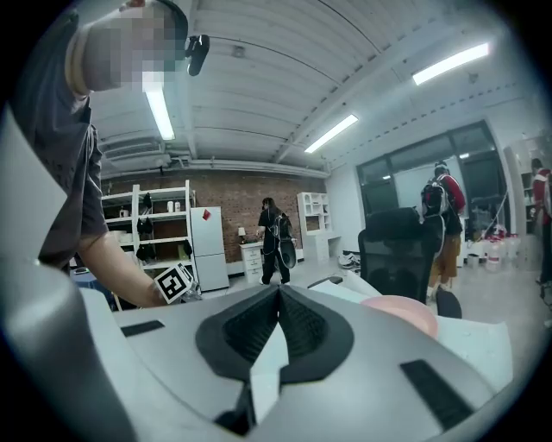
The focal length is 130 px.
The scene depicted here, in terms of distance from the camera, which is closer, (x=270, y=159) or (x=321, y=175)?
(x=270, y=159)

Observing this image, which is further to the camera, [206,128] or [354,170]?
[354,170]

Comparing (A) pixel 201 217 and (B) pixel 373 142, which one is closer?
(A) pixel 201 217

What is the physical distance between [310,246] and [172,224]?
10.697 feet

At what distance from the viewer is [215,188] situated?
2801 millimetres

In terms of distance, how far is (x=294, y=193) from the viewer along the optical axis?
3.73 m

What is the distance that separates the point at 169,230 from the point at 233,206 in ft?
4.91

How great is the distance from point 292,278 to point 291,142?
2762 mm

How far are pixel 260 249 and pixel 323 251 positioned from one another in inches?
62.22

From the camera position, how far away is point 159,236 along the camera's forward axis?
6.919ft

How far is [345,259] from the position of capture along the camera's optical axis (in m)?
2.58

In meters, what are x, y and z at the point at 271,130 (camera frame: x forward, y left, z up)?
(2.268, 0.168, 1.798)

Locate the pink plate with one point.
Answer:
(404, 312)

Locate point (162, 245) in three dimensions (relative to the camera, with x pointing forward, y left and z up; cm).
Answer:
(212.6, 240.6, -48.9)

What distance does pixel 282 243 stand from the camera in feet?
6.58

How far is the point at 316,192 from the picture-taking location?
4115 millimetres

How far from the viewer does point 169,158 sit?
6.407 ft

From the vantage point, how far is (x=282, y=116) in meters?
1.92
